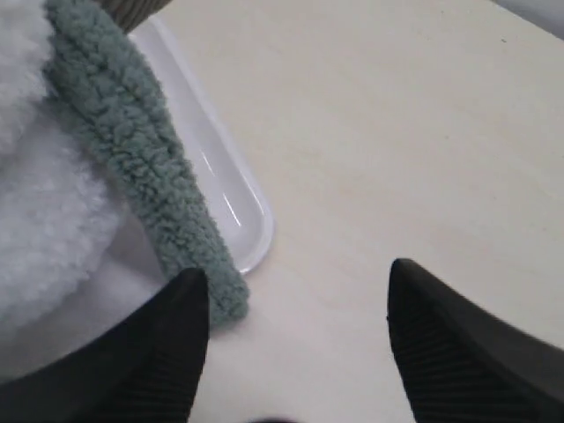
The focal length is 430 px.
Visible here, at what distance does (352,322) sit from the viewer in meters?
0.239

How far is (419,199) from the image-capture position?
283 mm

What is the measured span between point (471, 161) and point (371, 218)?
9.3 centimetres

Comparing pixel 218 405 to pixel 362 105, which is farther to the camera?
pixel 362 105

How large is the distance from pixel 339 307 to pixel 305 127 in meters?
0.118

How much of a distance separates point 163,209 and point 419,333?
10.4cm

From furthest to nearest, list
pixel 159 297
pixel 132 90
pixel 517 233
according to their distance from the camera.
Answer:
pixel 517 233, pixel 132 90, pixel 159 297

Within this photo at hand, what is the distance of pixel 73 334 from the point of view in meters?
0.208

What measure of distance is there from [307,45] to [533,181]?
0.616ft

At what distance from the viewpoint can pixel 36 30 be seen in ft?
0.370

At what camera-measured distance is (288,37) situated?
31.8cm

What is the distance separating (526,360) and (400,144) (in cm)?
24.4

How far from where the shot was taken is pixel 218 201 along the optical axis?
0.821ft

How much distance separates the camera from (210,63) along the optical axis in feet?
0.959

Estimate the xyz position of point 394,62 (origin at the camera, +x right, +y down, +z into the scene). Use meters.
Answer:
(0.086, -0.100, 0.331)

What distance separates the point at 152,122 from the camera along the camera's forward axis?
149mm

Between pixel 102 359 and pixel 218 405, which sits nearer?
pixel 102 359

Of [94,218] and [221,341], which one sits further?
[221,341]

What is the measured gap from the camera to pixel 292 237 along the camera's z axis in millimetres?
253

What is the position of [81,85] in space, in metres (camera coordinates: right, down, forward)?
(-0.061, -0.034, 0.135)

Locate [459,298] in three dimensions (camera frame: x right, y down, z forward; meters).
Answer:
(0.038, 0.022, 0.093)

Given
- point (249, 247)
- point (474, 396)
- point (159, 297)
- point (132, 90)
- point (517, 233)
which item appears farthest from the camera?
point (517, 233)

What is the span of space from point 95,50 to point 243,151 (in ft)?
0.465
